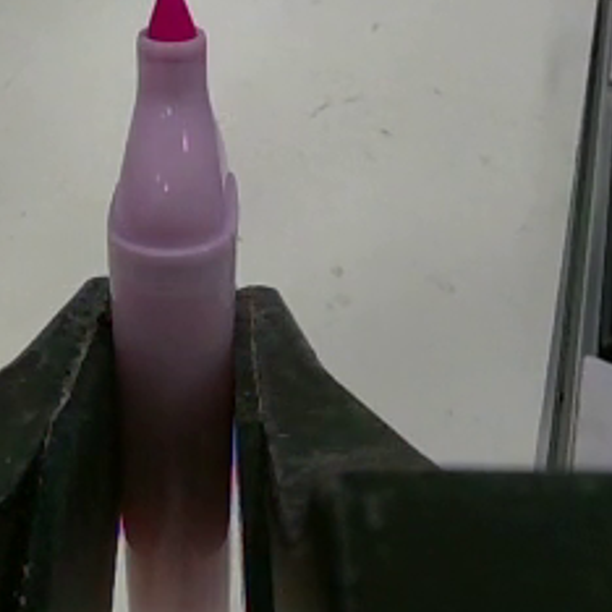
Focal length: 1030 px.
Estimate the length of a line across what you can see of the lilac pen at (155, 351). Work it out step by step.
Actual size ~ 1.3 cm
Opposite edges: (116, 351), (228, 351)
Size in the image = 228 - 116 = 112 px
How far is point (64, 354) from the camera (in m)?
0.11
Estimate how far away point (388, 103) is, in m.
0.56
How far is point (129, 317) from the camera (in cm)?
11.6
